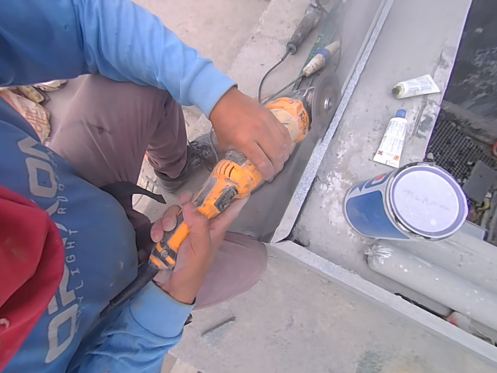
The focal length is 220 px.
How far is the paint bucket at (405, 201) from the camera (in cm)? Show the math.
Opposite edges: (342, 203), (467, 203)
True size ≈ 19.0 cm
Size in pixels = 467 − 342 = 125 px
Depth = focal length × true size ÷ size in pixels = 220 × 19.0 ÷ 125 = 33.4 cm
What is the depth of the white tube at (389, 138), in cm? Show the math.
Opposite edges: (402, 108), (385, 165)
True size ≈ 11.2 cm
Size in pixels = √((402 − 385)² + (165 − 108)²) = 59 px
Depth = focal length × true size ÷ size in pixels = 220 × 11.2 ÷ 59 = 41.8 cm
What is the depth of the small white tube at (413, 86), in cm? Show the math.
Opposite edges: (391, 92), (436, 84)
True size ≈ 9.2 cm
Size in pixels = √((436 − 391)² + (92 − 84)²) = 46 px
Depth = focal length × true size ÷ size in pixels = 220 × 9.2 ÷ 46 = 44.0 cm
